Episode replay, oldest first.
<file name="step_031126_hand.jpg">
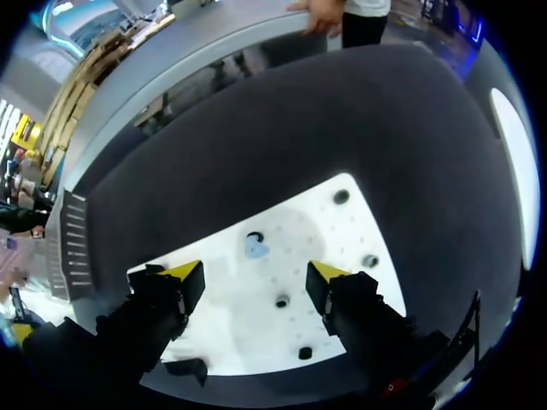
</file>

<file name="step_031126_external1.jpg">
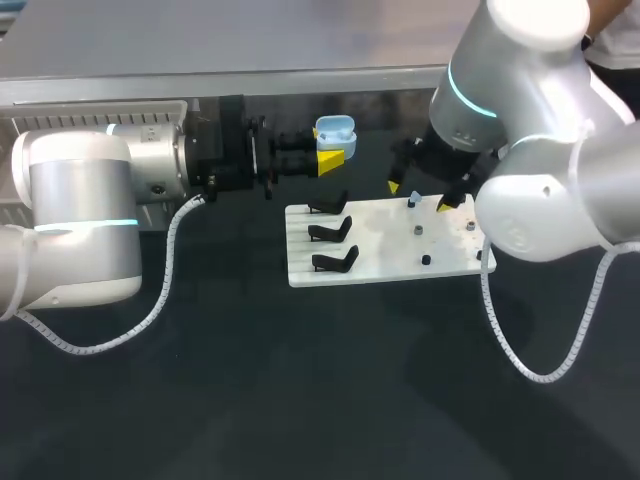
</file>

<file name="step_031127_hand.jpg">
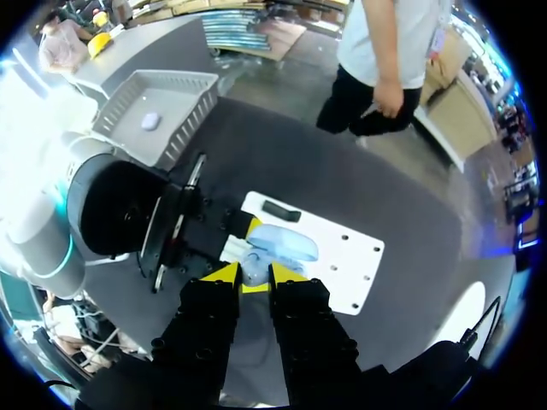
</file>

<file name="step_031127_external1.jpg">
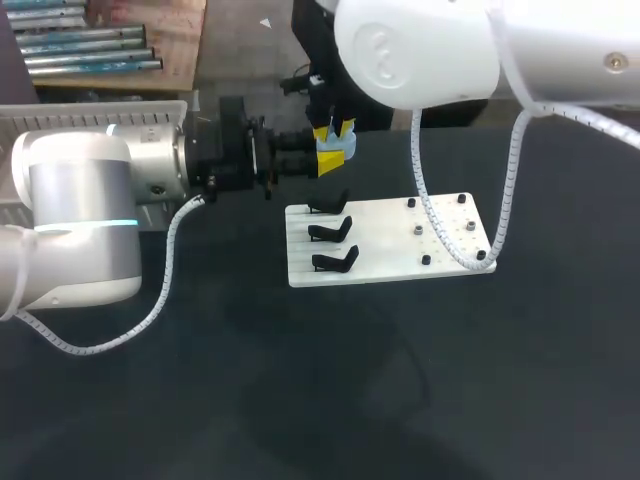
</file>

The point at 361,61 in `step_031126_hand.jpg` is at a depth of 18.0 centimeters.
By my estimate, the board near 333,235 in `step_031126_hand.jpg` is 13.9 centimeters from the camera.
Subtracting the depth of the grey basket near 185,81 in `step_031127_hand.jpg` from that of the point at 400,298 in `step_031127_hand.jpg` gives -8.0 centimeters.
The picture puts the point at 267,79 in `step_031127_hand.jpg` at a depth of 123.6 centimeters.
